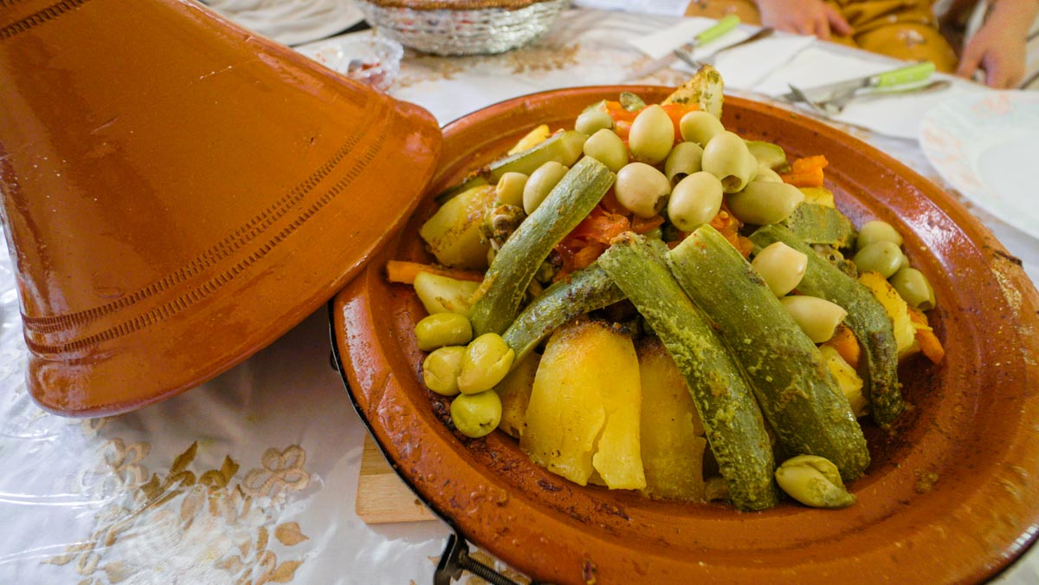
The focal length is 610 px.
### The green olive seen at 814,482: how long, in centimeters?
3.0

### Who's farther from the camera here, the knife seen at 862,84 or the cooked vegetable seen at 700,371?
knife

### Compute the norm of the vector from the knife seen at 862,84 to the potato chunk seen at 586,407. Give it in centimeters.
42.7

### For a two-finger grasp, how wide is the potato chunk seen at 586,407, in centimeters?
4.4

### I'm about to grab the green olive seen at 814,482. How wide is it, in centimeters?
1.8

